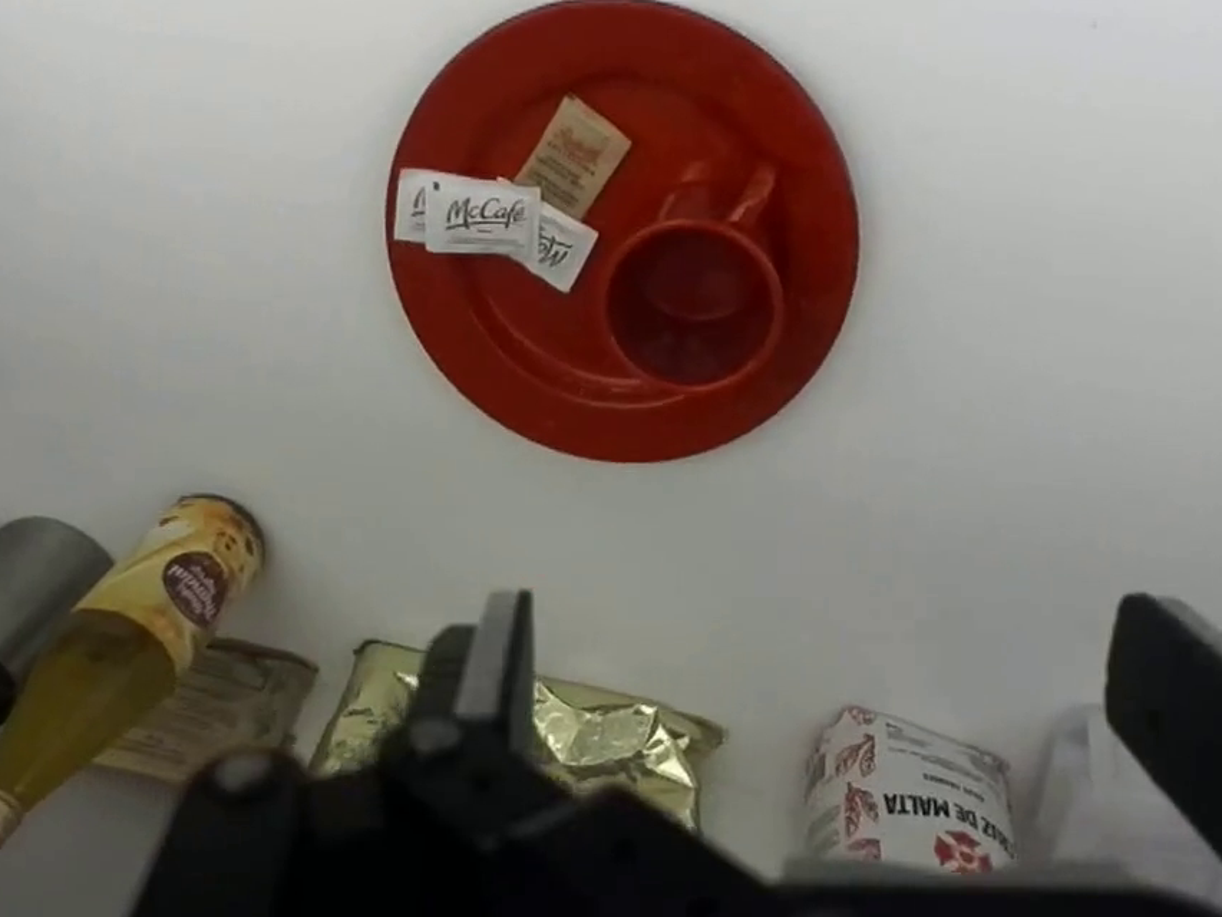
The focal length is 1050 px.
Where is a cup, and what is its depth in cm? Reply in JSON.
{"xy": [694, 307], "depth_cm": 59.6}
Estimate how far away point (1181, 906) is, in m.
0.094
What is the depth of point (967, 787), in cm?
68.7
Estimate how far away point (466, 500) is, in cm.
70.6
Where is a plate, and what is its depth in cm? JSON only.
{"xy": [624, 424], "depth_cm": 64.1}
